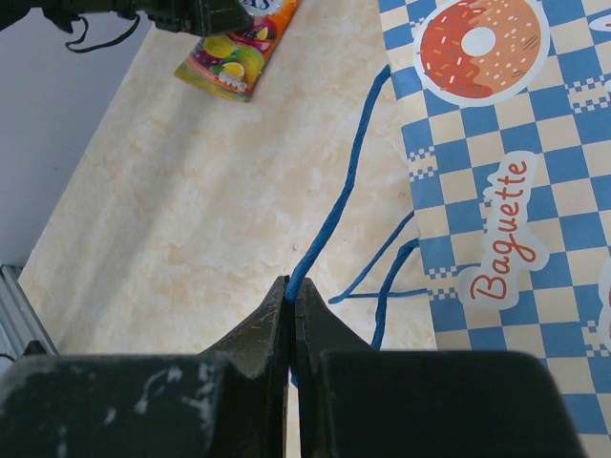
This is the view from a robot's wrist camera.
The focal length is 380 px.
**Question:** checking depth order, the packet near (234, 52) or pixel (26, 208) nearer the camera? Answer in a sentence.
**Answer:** Out of the packet near (234, 52) and pixel (26, 208), closest to the camera is the packet near (234, 52).

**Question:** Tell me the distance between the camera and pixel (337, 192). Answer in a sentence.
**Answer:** The estimated depth of pixel (337, 192) from the camera is 15.0 inches.

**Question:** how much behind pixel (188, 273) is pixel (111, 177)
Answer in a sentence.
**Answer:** The camera's distance to pixel (111, 177) is greater than its distance to pixel (188, 273) by 5.0 inches.

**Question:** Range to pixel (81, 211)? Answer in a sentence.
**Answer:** The distance between the lens and pixel (81, 211) is 24.0 inches.

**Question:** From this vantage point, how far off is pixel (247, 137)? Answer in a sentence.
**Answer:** Pixel (247, 137) appears at a camera distance of 18.1 inches.

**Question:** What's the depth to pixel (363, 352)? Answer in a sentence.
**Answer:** The scene depth at pixel (363, 352) is 1.4 inches.

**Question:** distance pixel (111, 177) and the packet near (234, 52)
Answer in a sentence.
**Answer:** The direct distance between pixel (111, 177) and the packet near (234, 52) works out to 11.3 inches.

